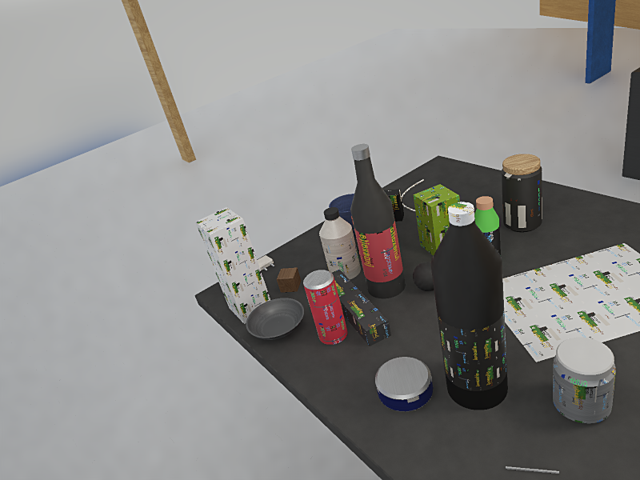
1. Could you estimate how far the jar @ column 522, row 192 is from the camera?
104 cm.
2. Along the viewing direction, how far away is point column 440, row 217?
103 cm.
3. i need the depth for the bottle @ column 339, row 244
104 cm.
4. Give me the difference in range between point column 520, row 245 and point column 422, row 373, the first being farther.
27 cm.
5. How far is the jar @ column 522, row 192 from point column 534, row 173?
4 cm.
